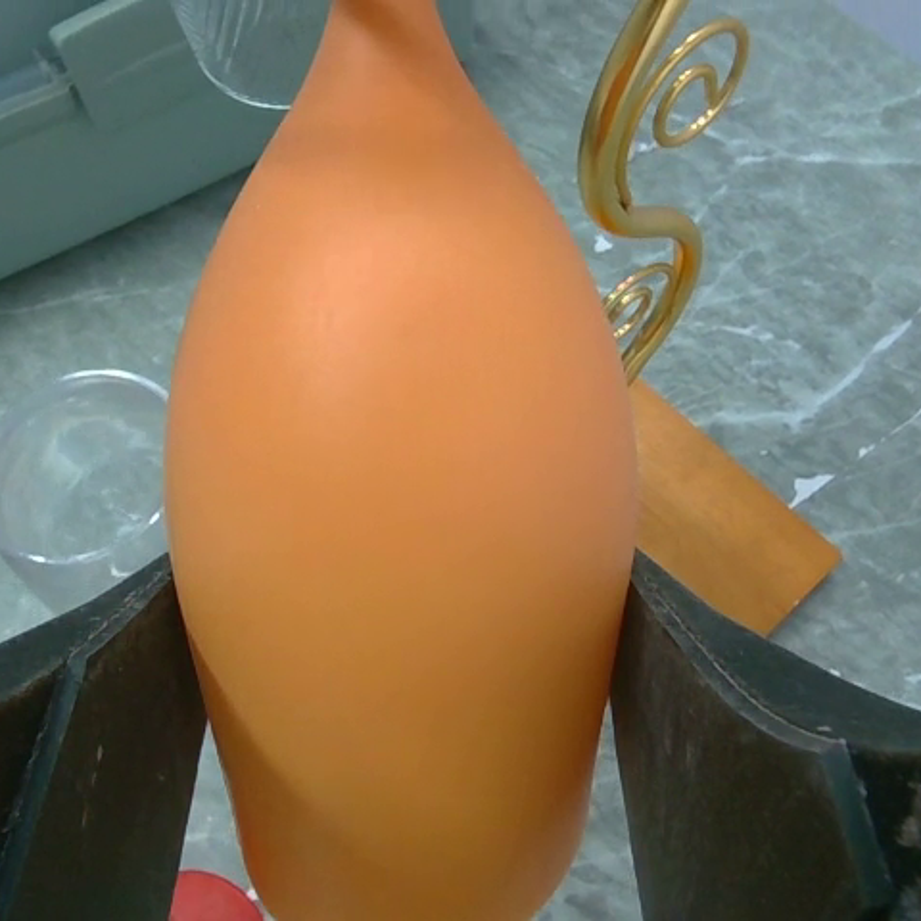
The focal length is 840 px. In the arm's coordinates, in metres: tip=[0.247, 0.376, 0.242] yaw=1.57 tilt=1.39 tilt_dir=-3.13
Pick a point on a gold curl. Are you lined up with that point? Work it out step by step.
Gold curl: pixel (637, 81)
Going straight down, the gripper lands at: (414, 561)
Error right in the image ≈ 0.049 m
Error up in the image ≈ 0.110 m
Image right, in the arm's axes = (cos(yaw), sin(yaw)) = (cos(1.57), sin(1.57)) = (0.001, 1.000)
Image up, in the arm's axes = (-sin(yaw), cos(yaw)) = (-1.000, 0.001)
Move = error right * image right + error up * image up = 0.049 * (0.001, 1.000) + 0.110 * (-1.000, 0.001) = (-0.110, 0.049) m
New position = tip + move = (0.247, 0.376) + (-0.110, 0.049) = (0.137, 0.425) m
Distance to move = sqrt((-0.110)^2 + 0.049^2) = 0.120 m
Lined up (within 0.02 m)? 0.120 >= 0.02, so no
